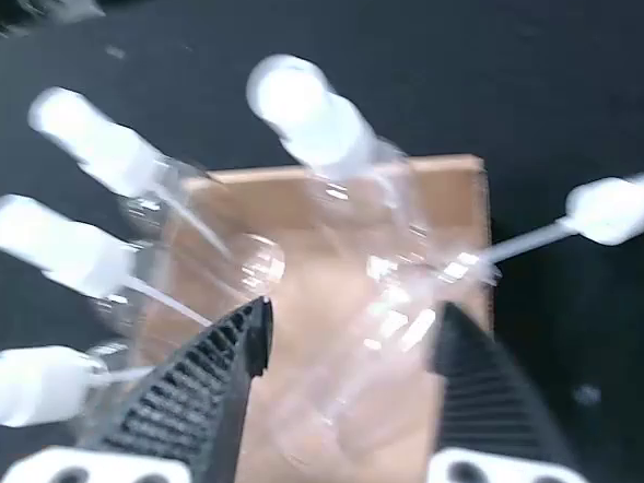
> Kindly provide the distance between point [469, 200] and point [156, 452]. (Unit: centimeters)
17.6 centimeters
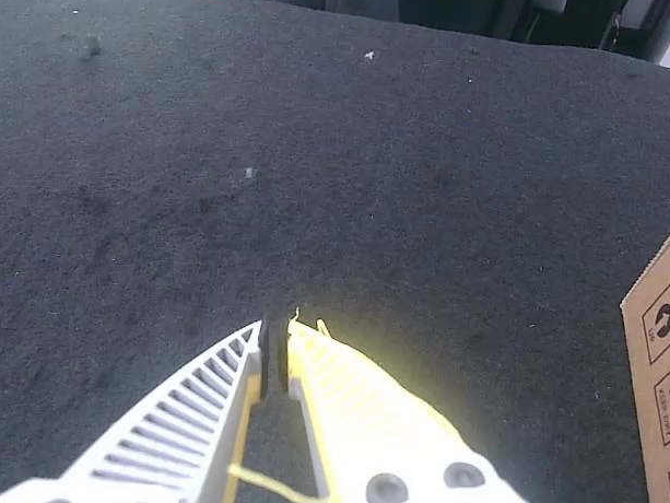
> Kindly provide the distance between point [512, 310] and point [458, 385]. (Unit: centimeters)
5.5 centimeters
